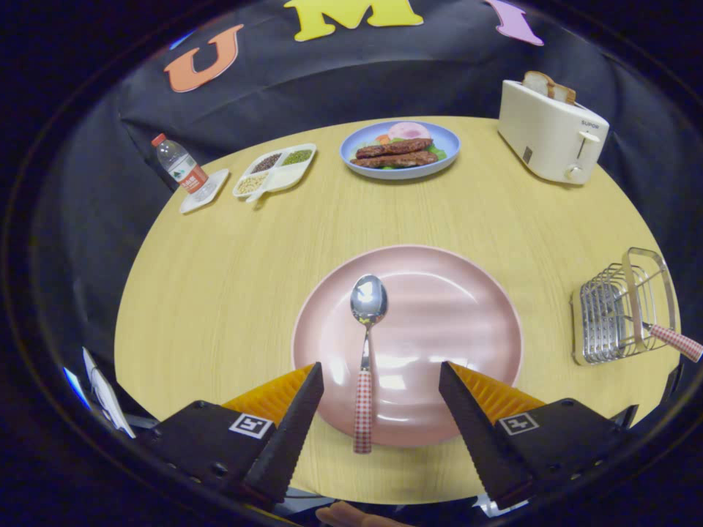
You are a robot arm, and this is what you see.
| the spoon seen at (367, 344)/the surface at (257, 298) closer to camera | the spoon seen at (367, 344) |
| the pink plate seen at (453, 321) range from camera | 19 cm |
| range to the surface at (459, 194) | 29 cm |
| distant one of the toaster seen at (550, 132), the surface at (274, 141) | the surface at (274, 141) |
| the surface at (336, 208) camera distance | 32 cm |
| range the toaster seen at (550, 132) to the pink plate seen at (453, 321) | 33 cm |
